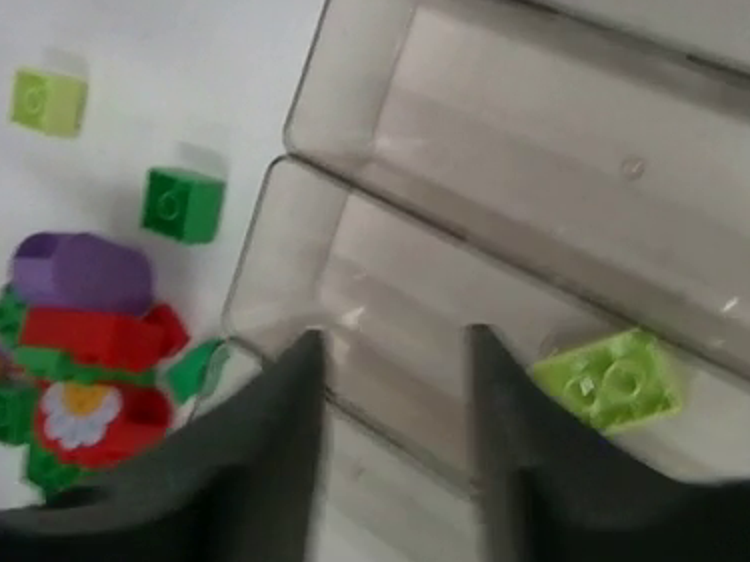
### If someone looks at this photo as it is, which side, right or left, should they search for the lime-green studded brick seen at (47, 97)?
Left

### If rows were numbered upward starting from the bottom edge, which of the lime-green studded brick seen at (47, 97) or the green brick seen at (7, 401) would be in a higher-numbered row?
The lime-green studded brick

